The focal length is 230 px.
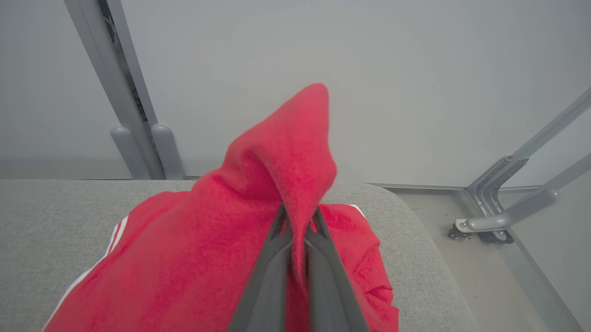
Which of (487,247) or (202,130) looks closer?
(202,130)

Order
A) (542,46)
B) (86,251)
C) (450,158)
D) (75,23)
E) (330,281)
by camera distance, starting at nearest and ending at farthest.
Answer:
(330,281)
(86,251)
(75,23)
(542,46)
(450,158)

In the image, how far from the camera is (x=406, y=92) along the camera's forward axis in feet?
1.563

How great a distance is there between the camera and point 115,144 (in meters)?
0.475

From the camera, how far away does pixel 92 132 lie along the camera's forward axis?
0.445m

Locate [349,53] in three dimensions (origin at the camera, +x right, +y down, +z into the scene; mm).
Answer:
(96, -233, 401)

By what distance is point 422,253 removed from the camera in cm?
23.6

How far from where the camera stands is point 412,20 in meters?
0.367

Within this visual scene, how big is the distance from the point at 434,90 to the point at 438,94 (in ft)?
0.064

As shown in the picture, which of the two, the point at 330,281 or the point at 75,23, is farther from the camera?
the point at 75,23

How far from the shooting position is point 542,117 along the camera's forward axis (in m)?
0.577

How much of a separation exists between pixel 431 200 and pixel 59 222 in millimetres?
847

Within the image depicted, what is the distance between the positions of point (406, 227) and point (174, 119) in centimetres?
46.6

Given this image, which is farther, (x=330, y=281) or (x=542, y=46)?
(x=542, y=46)

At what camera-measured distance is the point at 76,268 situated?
164 millimetres

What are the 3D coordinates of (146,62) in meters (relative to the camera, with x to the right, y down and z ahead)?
(-0.250, -0.206, 0.374)

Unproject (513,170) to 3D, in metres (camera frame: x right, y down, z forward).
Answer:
(0.674, -0.043, 0.677)

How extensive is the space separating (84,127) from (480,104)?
33.71 inches

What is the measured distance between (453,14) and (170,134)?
0.572m

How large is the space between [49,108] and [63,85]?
2.60 inches

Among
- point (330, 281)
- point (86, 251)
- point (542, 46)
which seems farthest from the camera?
point (542, 46)

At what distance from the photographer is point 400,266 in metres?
0.220

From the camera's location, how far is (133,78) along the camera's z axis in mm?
390
